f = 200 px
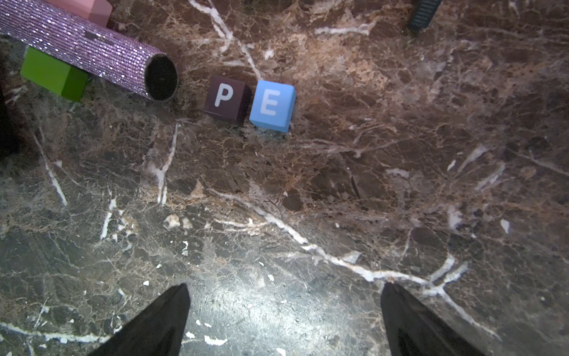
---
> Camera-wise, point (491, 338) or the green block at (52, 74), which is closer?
Point (491, 338).
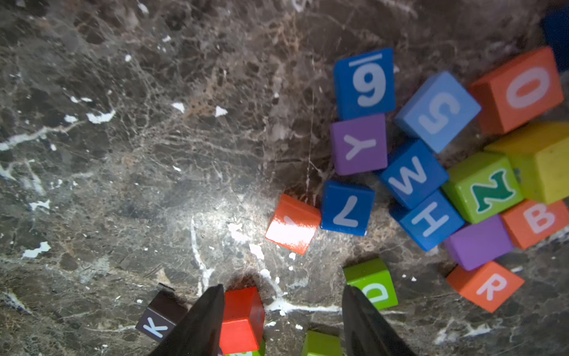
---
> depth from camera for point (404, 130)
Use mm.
128 mm.
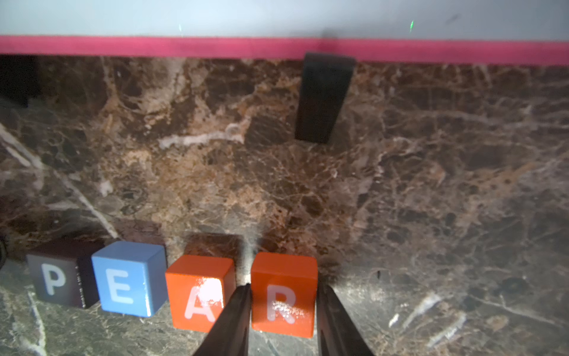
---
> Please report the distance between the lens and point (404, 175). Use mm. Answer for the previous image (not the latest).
123 mm.
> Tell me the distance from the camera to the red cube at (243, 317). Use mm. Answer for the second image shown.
145 mm.
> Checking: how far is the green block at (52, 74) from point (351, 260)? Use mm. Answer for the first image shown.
305 mm.
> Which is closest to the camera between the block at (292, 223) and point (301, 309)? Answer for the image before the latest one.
The block at (292, 223).
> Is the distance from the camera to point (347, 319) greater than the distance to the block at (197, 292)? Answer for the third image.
No.
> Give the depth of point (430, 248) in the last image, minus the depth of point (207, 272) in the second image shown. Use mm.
-78 mm.
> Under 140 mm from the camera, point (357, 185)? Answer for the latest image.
Yes.
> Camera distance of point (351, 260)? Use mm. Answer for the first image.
153 mm.
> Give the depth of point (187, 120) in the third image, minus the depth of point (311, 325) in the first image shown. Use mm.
-64 mm.
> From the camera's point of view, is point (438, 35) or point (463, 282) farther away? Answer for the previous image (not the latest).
Point (463, 282).
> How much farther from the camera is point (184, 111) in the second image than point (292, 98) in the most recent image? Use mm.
53 mm.
